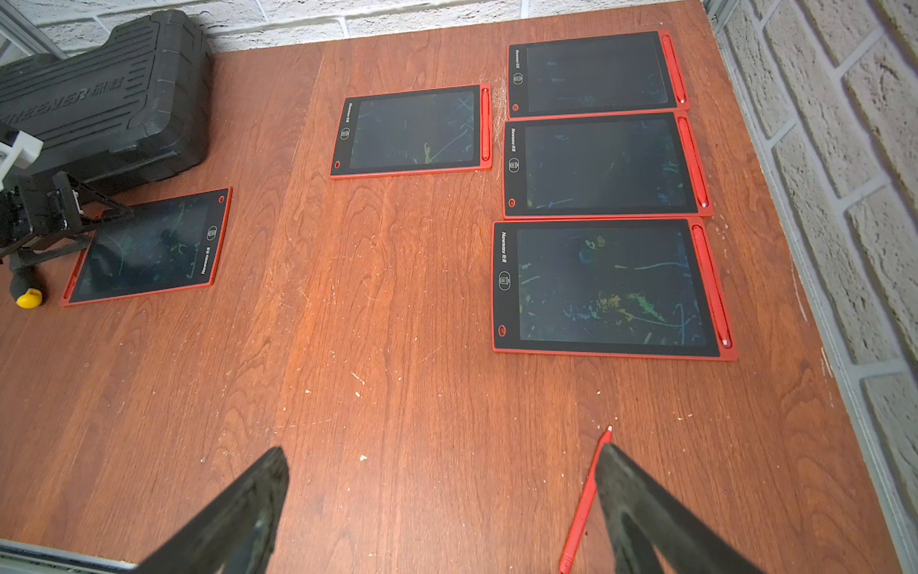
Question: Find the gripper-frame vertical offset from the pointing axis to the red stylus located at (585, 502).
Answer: down 18.9 centimetres

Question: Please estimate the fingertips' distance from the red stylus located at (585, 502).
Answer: about 24.6 centimetres

